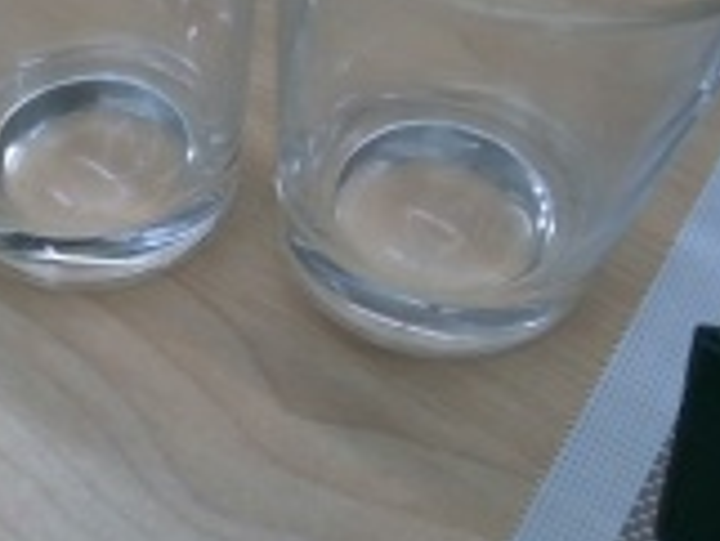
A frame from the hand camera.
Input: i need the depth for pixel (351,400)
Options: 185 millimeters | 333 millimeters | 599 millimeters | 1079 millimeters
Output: 185 millimeters
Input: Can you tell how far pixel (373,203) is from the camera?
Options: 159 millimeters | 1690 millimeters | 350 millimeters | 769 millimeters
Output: 159 millimeters
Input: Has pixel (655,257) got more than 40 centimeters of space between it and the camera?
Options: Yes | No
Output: No
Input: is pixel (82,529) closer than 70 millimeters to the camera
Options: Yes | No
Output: No
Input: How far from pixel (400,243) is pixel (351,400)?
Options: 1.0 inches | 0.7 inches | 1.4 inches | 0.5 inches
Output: 1.4 inches
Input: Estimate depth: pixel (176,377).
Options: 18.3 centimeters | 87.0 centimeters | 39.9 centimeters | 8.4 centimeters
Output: 18.3 centimeters
